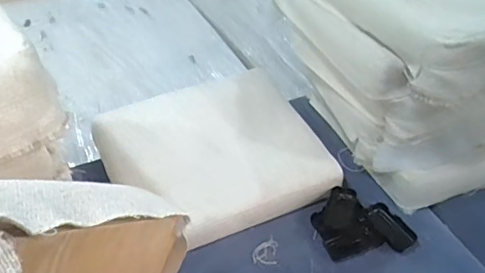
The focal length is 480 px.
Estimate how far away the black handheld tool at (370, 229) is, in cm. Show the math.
Opposite edges: (312, 227), (408, 227)
Physical span across the line of sight: about 19.0 cm
Apparent span = 408 - 312 = 96 px
Distance = focal length * physical span / apparent span = 480 * 19.0 / 96 = 95.0 cm
